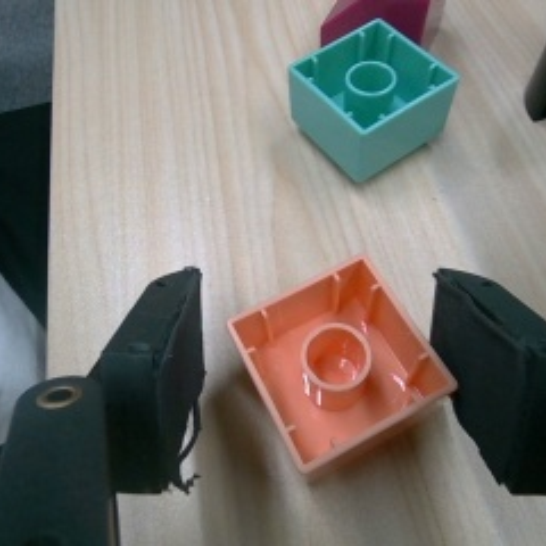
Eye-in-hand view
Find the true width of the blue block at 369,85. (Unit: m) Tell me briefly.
The blue block at 369,85 is roughly 0.038 m across.
